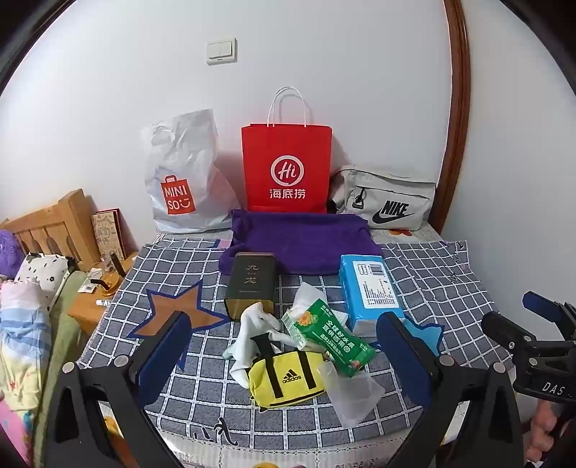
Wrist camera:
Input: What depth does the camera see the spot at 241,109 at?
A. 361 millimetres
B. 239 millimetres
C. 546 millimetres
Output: C
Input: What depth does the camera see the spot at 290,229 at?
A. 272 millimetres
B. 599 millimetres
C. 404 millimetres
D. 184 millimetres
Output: B
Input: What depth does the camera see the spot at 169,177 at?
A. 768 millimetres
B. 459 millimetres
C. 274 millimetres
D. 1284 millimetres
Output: B
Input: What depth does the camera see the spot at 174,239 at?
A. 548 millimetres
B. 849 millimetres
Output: A
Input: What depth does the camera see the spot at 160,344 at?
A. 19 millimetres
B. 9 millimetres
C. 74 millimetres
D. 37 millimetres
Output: C
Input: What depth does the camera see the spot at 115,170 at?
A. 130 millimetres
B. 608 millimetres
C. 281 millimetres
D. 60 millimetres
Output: B
